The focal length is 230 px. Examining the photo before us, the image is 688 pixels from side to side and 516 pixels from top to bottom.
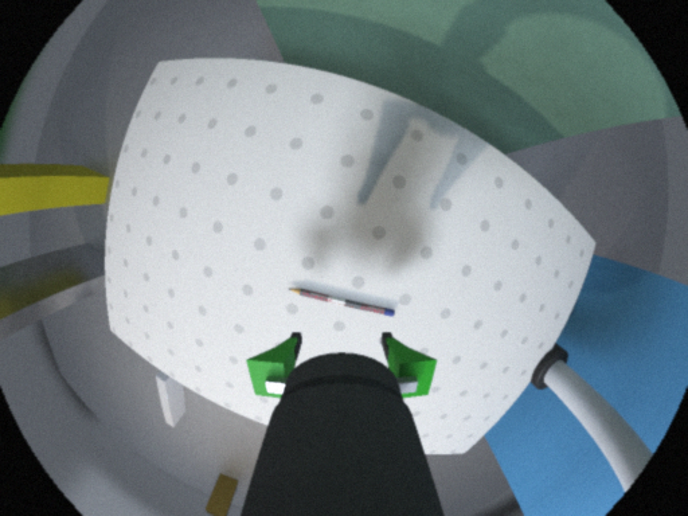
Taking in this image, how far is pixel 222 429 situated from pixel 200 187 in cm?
183.4

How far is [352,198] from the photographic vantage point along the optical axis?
0.223 metres

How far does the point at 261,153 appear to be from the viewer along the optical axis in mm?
214

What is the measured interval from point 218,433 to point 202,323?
178.2cm

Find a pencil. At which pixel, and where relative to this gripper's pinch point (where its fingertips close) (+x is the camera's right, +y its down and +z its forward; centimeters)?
[344,303], offset (0.3, -1.7, 6.3)

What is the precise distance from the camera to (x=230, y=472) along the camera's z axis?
1.389 m

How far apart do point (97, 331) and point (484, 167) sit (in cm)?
260.7

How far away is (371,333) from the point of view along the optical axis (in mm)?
253

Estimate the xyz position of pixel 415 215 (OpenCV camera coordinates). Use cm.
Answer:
(7.5, -4.4, 22.6)

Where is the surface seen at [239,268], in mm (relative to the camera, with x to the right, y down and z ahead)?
(-118, 11, 239)

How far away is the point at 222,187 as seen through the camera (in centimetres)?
22.1

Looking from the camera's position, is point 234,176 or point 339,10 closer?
point 234,176

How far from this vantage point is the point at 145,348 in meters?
0.273

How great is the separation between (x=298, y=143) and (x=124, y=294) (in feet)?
1.222

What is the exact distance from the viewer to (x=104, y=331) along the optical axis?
106.9 cm

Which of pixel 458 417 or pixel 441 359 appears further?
pixel 458 417

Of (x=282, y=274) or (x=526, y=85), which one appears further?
(x=526, y=85)

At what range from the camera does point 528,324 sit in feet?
0.830
